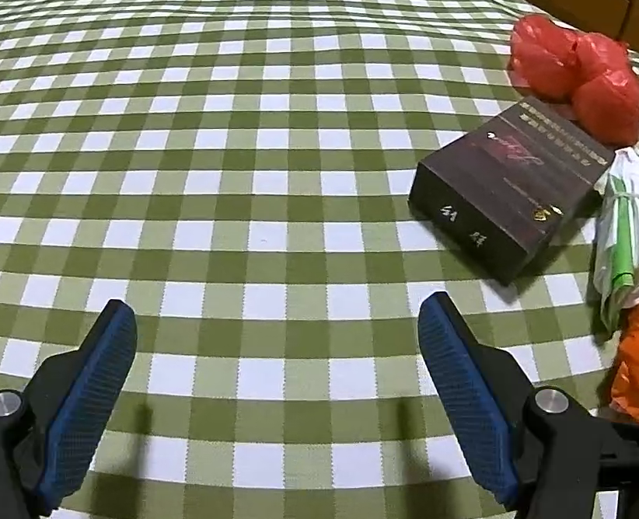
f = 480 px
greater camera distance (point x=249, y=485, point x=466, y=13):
Point x=466, y=13.
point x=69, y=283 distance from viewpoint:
160 mm.
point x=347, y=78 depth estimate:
245 mm.
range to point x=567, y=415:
72 mm.
